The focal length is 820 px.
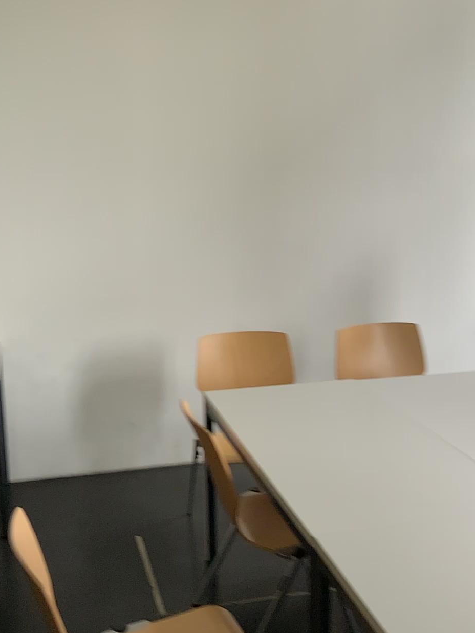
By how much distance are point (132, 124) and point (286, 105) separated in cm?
76

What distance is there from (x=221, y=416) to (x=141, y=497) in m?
1.34

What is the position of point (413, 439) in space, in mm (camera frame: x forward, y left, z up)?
(2519, -535, -376)

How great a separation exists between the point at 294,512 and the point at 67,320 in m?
2.21

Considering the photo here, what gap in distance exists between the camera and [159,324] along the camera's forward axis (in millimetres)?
4076

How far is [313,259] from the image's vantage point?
13.8 ft

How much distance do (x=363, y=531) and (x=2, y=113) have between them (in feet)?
8.70

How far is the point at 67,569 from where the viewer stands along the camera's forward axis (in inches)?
123

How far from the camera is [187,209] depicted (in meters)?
4.00

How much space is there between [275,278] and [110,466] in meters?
1.28

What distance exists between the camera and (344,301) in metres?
4.30

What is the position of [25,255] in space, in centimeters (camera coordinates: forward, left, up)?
(383, 100, 29)

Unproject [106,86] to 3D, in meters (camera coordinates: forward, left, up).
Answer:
(3.78, 0.61, 1.06)

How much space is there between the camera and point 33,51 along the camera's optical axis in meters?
3.66

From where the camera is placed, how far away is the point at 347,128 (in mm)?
4142

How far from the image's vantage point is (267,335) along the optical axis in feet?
12.0

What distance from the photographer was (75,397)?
4.03 meters
